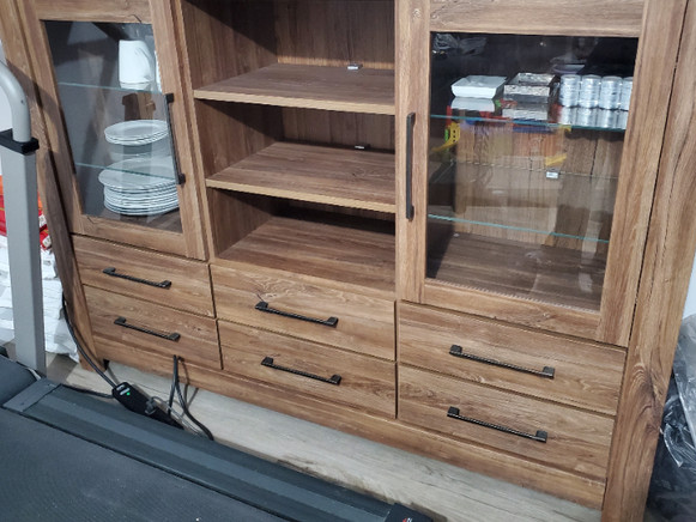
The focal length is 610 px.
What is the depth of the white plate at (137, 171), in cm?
191.5
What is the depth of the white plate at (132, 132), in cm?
190.0
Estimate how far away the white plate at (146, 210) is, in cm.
191.0
